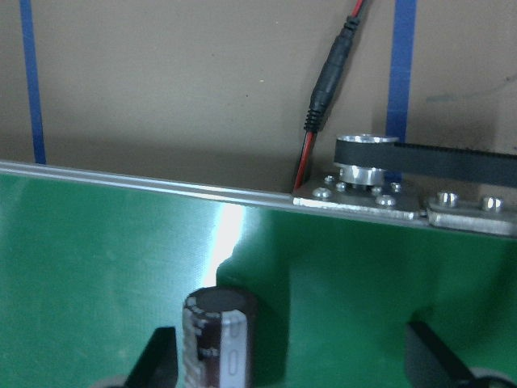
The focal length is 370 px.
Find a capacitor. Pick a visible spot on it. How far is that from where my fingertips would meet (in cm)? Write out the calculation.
Where the fingertips would meet: pixel (288, 332), depth ≈ 16.0 cm
Capacitor: pixel (220, 314), depth ≈ 13.7 cm
Ahead = object depth - fingertip depth = 13.7 - 16.0 = -2.3 cm
Right of the fingertips ≈ -2.7 cm
Down from the fingertips ≈ -1.5 cm
Total distance = sqrt(ahead^2 + right^2 + down^2) = sqrt((-2.3)^2 + (-2.7)^2 + (-1.5)^2) = 3.9 cm
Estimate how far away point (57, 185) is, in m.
0.183
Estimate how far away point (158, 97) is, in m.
0.234
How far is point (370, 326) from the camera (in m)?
0.147
